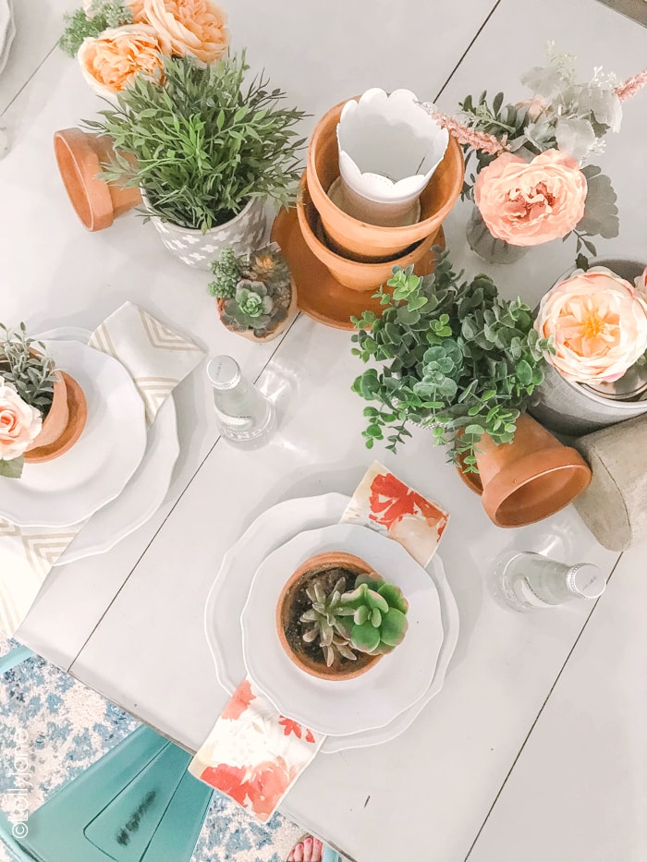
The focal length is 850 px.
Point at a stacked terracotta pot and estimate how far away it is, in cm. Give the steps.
Pixel: (362, 238)
Edge pixels: (299, 200), (440, 235)
Apparent span = √((440 - 299)² + (235 - 200)²) = 145 px
Physical span ≈ 14.4 cm
Distance = focal length · physical span / apparent span = 850 · 14.4 / 145 = 84.4 cm
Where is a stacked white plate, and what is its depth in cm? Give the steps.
Pixel: (264, 650)
Edge pixels: (231, 549), (427, 702)
Apparent span = √((427 - 231)² + (702 - 549)²) = 249 px
Physical span ≈ 27.6 cm
Distance = focal length · physical span / apparent span = 850 · 27.6 / 249 = 94.2 cm
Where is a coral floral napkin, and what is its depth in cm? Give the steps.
Pixel: (252, 722)
Edge pixels: (230, 796), (410, 489)
Apparent span = √((410 - 230)² + (796 - 489)²) = 356 px
Physical span ≈ 39.4 cm
Distance = focal length · physical span / apparent span = 850 · 39.4 / 356 = 94.1 cm
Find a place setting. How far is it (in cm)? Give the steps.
Pixel: (325, 631)
Edge pixels: (234, 797), (406, 487)
Apparent span = √((406 - 234)² + (797 - 487)²) = 355 px
Physical span ≈ 39.1 cm
Distance = focal length · physical span / apparent span = 850 · 39.1 / 355 = 93.6 cm
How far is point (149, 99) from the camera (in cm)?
83.1
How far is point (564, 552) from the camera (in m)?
0.982
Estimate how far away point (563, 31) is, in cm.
106.8
